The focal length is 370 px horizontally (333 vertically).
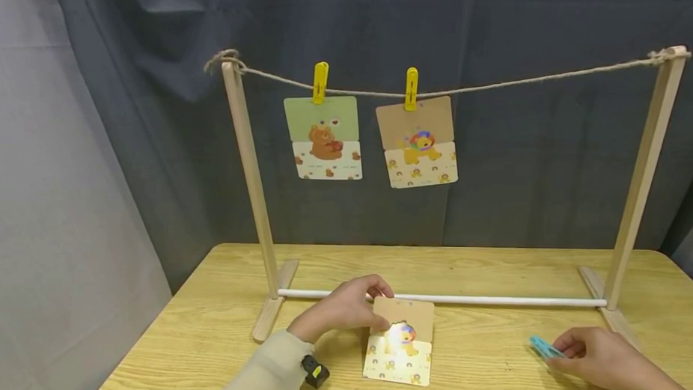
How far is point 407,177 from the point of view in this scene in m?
0.523

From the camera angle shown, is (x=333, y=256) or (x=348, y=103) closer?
(x=348, y=103)

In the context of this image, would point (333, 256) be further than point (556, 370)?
Yes

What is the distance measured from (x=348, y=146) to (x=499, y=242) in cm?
45.9

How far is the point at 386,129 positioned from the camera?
0.496 m

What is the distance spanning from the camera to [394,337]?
1.817ft

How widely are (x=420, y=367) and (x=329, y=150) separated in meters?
0.375

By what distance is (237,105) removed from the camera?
51.0 centimetres

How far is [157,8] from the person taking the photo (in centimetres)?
58.7

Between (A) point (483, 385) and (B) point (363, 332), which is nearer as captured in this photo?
(A) point (483, 385)

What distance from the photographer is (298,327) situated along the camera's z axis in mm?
485

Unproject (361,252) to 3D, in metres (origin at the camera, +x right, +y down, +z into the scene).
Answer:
(0.035, 0.145, 0.824)

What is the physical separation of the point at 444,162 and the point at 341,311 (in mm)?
269

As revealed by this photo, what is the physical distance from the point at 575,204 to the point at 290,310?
1.977ft

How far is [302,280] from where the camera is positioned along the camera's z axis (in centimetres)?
74.1

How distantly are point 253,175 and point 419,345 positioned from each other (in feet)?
1.254

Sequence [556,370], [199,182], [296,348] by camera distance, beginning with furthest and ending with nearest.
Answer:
[199,182], [556,370], [296,348]

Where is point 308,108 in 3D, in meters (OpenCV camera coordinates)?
(-0.050, -0.129, 0.498)

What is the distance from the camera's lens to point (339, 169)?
54.0 cm

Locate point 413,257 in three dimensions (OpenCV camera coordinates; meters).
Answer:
(0.145, 0.149, 0.780)

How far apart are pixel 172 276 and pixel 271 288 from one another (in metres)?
0.237

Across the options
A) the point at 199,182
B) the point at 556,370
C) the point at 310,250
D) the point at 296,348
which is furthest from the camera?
the point at 310,250

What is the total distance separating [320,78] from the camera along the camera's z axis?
1.535 ft
